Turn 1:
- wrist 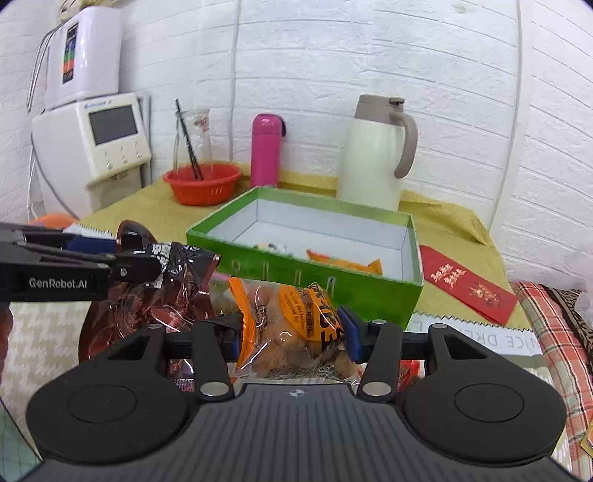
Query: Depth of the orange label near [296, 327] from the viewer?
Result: 10.5 centimetres
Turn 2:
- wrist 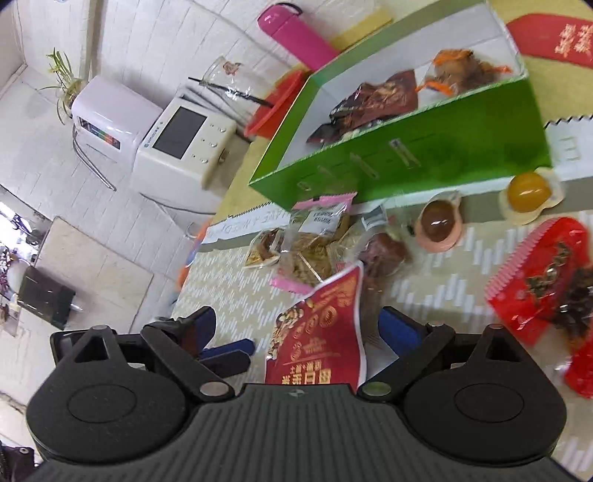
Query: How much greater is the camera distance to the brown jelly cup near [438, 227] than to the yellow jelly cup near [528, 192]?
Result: 4.9 centimetres
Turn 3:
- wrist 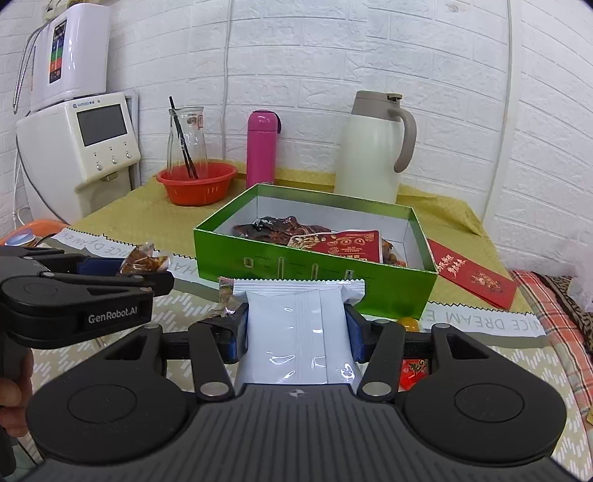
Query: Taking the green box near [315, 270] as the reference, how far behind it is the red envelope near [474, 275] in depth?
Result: 9.5 centimetres
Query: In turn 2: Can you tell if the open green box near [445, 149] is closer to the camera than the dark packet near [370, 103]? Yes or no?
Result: Yes
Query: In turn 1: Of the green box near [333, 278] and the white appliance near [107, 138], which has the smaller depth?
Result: The green box
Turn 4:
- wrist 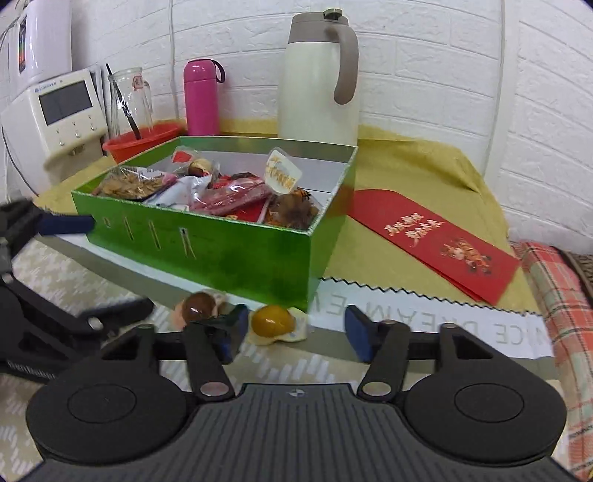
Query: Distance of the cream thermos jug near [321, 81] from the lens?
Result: 34.0 centimetres
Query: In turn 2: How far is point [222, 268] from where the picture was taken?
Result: 44.5 centimetres
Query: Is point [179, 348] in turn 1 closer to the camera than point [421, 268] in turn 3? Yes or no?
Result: Yes
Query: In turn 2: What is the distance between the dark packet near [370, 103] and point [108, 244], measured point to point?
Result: 110.9 centimetres
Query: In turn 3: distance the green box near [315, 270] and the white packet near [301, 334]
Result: 17.3 centimetres
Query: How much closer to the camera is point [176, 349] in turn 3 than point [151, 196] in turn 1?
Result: 53.8 centimetres
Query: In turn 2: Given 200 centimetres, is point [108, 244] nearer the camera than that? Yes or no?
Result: Yes
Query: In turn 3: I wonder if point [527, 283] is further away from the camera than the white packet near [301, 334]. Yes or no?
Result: Yes
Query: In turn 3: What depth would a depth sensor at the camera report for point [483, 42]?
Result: 39.7 centimetres
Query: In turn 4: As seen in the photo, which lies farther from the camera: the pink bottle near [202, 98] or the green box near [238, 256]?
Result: The pink bottle
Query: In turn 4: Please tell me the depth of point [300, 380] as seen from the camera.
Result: 15.2 centimetres
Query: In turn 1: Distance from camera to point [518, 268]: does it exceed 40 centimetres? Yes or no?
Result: Yes
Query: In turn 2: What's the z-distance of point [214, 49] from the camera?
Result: 53.7 centimetres
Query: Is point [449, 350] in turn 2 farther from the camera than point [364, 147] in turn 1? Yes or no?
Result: No
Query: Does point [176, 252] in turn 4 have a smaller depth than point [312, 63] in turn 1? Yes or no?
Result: Yes
